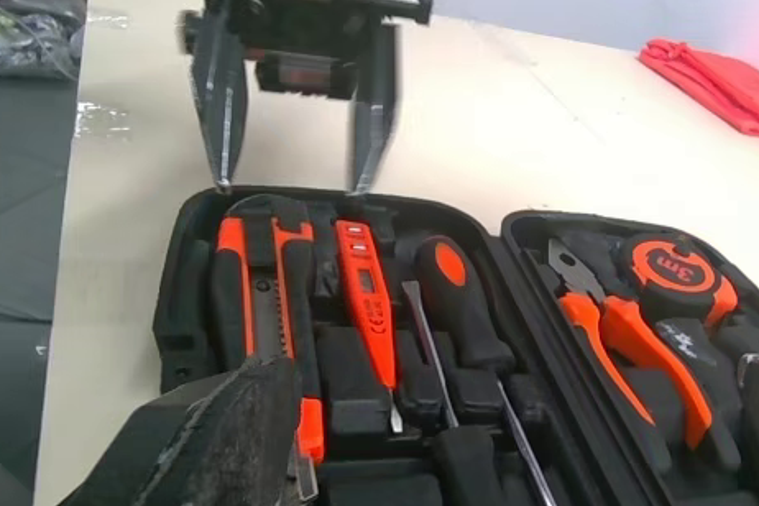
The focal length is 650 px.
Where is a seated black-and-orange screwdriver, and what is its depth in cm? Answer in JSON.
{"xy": [265, 257], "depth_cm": 25.5}
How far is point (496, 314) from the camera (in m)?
0.274
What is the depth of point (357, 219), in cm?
30.6
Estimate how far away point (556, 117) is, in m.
0.570
